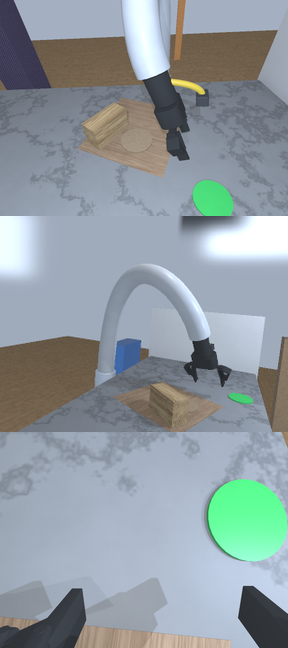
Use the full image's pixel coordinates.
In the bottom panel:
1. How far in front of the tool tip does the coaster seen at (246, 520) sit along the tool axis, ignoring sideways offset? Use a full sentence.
The axial distance from the jaws to the coaster seen at (246, 520) is 8.3 centimetres.
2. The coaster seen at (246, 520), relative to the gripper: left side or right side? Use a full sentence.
Relative to my fingers, the coaster seen at (246, 520) is on my right.
